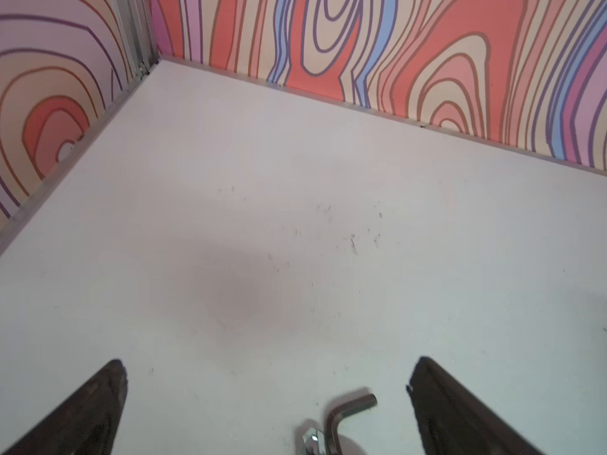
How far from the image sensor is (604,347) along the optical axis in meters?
0.305

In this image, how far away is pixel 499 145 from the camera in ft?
1.482

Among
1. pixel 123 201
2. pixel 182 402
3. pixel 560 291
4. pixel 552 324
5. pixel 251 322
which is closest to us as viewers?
pixel 182 402

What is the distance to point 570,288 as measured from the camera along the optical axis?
1.089 ft

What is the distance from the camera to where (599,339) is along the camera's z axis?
30.8cm

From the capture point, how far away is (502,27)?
0.363 metres

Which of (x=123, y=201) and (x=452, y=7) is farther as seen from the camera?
(x=452, y=7)

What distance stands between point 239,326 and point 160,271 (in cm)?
8.5

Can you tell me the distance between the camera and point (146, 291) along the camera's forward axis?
9.28 inches

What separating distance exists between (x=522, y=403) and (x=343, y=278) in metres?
0.163

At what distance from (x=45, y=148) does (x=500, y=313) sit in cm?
51.7

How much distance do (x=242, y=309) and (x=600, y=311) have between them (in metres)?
0.350

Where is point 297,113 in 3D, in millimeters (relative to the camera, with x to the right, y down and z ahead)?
(-9, -147, 391)

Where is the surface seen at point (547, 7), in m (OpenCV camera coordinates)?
(0.268, -0.230, 0.345)

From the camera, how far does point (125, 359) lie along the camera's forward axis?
209 millimetres

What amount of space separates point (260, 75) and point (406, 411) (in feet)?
1.419

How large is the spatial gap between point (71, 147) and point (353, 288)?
39.1 centimetres

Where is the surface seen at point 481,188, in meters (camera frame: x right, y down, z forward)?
(0.216, -0.047, 0.384)

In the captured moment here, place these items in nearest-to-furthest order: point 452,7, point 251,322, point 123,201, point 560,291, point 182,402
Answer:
point 182,402, point 251,322, point 123,201, point 560,291, point 452,7

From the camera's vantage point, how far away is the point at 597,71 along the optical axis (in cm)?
38.7

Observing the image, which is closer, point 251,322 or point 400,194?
point 251,322

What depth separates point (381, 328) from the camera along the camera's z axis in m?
0.267
